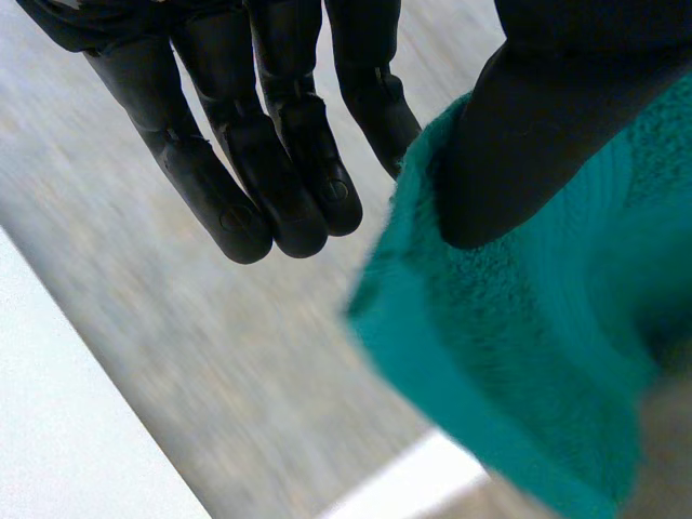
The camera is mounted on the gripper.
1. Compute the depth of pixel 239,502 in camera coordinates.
About 518mm from the camera.
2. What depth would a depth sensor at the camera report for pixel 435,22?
Somewhere near 561mm.
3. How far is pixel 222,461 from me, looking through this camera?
It's roughly 518mm from the lens.
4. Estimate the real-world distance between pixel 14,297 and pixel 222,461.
approx 315mm
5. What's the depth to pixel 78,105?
That's 527mm.
